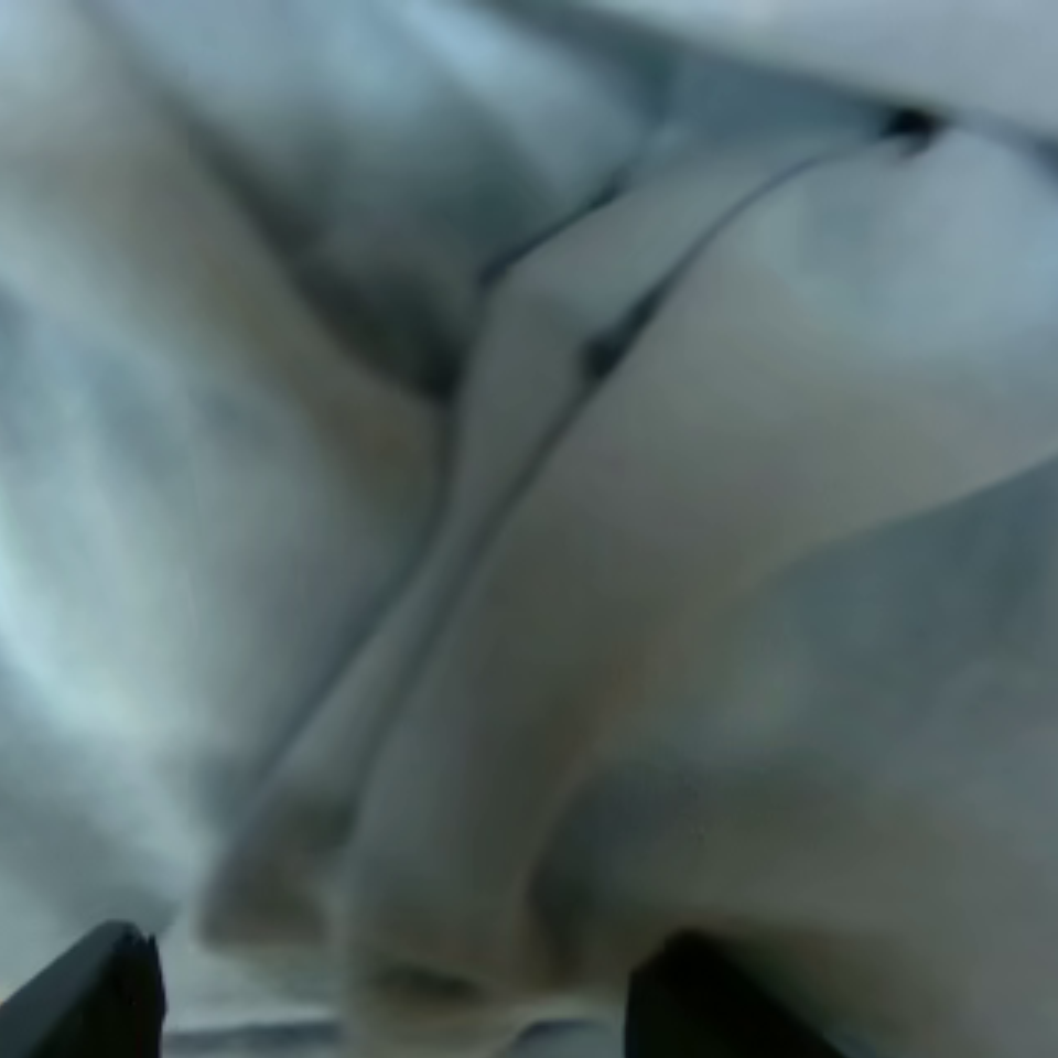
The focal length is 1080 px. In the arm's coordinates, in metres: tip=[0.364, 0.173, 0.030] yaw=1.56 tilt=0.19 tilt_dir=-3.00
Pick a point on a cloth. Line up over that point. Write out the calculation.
Cloth: pixel (434, 494)
Spot straight below the gripper: (391, 930)
Offset right in the image ≈ 0.004 m
Offset up in the image ≈ 0.042 m
Image right, in the arm's axes = (cos(yaw), sin(yaw)) = (cos(1.56), sin(1.56)) = (0.011, 1.000)
Image up, in the arm's axes = (-sin(yaw), cos(yaw)) = (-1.000, 0.011)
Move = offset right · image right + offset up · image up = 0.004 · (0.011, 1.000) + 0.042 · (-1.000, 0.011) = (-0.042, 0.004) m
Goal = tip + move = (0.364, 0.173) + (-0.042, 0.004) = (0.322, 0.177) m
Distance to move = √((-0.042)² + 0.004²) = 0.042 m
Lined up to begin with (within 0.02 m)? 0.042 ≥ 0.02, so no
